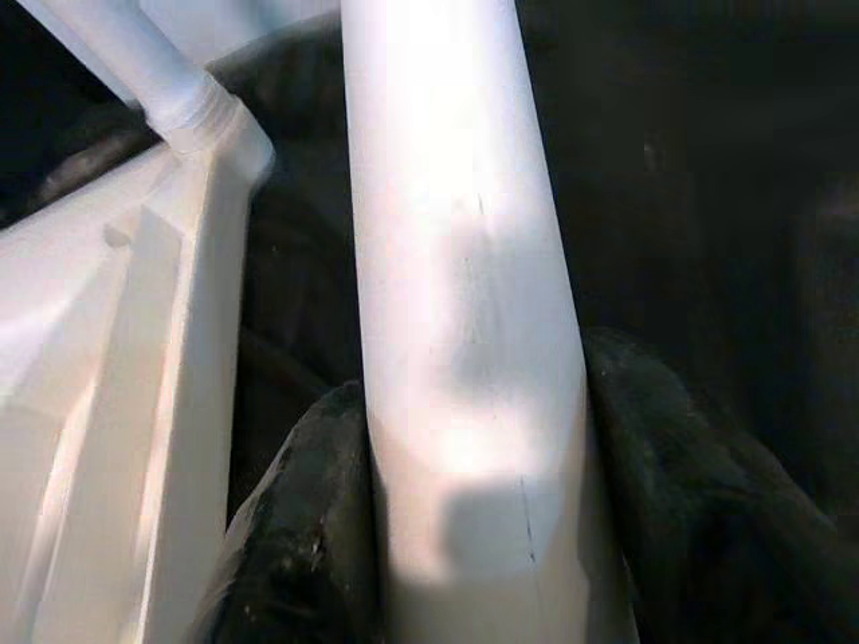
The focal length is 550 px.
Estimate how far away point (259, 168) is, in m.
0.325
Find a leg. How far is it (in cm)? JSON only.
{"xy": [443, 201], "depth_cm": 8.8}
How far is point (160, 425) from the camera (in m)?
0.196
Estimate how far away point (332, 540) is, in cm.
6.1
